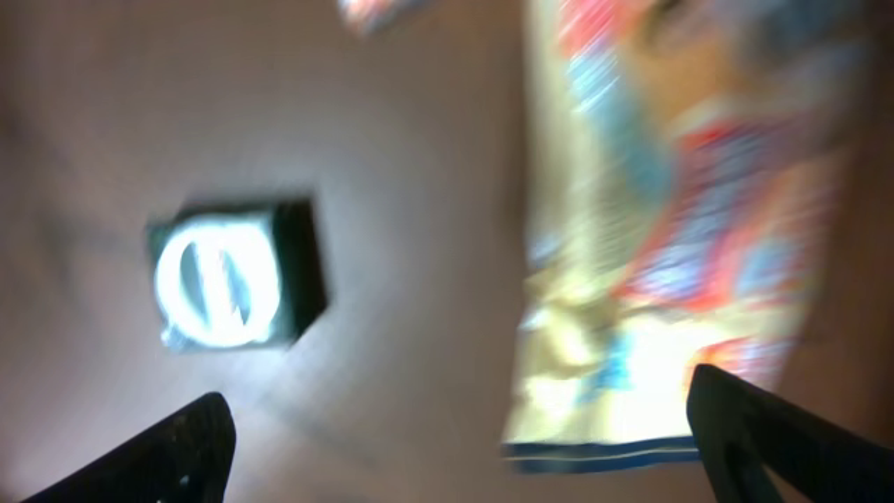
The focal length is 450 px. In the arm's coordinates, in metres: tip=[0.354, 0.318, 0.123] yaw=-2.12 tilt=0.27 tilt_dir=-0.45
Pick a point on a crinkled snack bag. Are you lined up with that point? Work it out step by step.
Crinkled snack bag: at (693, 90)
Going straight down, the gripper lands at: (451, 278)
Error right in the picture ≈ 0.107 m
Error up in the picture ≈ 0.089 m
Picture right, in the arm's axes = (cos(yaw), sin(yaw)) = (cos(-2.12), sin(-2.12)) = (-0.522, -0.853)
Picture up, in the arm's axes = (-sin(yaw), cos(yaw)) = (0.853, -0.522)
Move = error right · picture right + error up · picture up = 0.107 · (-0.522, -0.853) + 0.089 · (0.853, -0.522) = (0.020, -0.138) m
Target = tip + move = (0.354, 0.318) + (0.020, -0.138) = (0.374, 0.180) m
Distance to move = √(0.020² + (-0.138)²) = 0.139 m
Lined up (within 0.02 m)? 0.139 ≥ 0.02, so no
